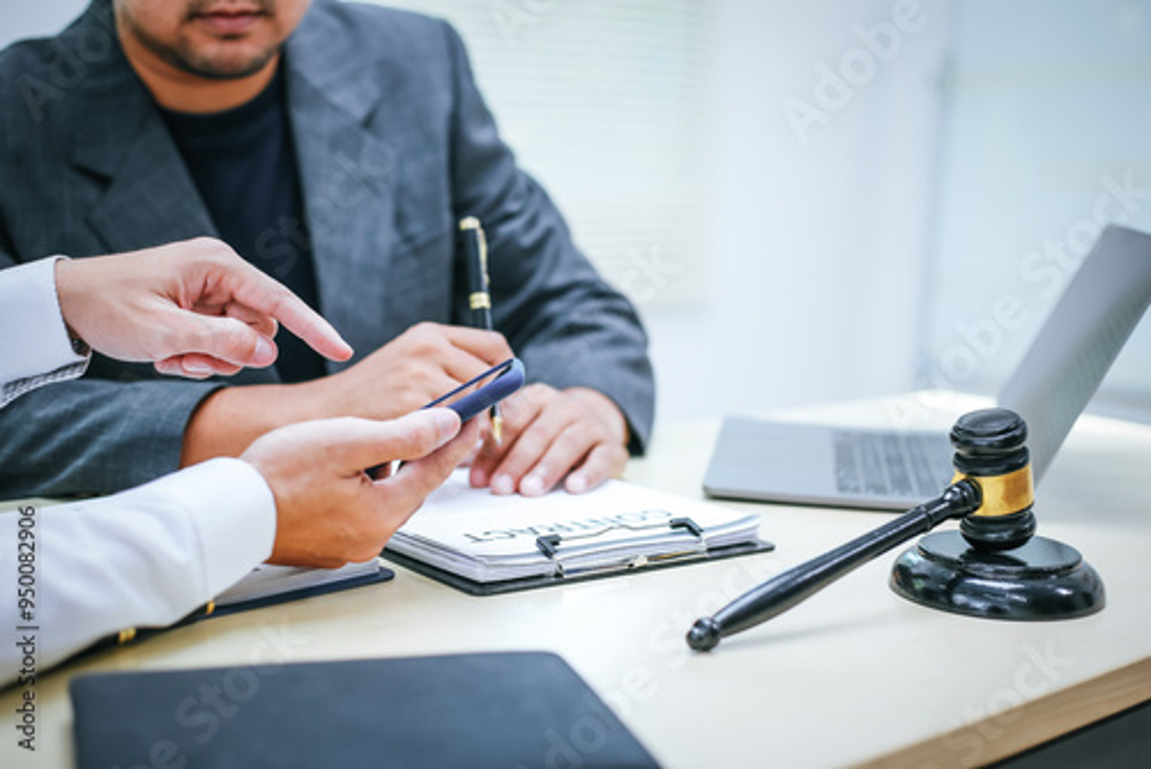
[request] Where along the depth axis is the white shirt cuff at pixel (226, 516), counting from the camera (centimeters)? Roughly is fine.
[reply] Approximately 92 cm.
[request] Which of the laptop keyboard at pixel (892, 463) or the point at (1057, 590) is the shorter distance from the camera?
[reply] Looks like the point at (1057, 590).
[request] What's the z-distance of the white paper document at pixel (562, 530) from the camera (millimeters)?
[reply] Estimated at 1058 mm.
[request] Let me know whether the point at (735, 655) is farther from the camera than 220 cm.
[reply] Nope.
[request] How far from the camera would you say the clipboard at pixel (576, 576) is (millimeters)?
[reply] I'd estimate 1017 mm.
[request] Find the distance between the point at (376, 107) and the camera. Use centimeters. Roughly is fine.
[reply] 166 cm.
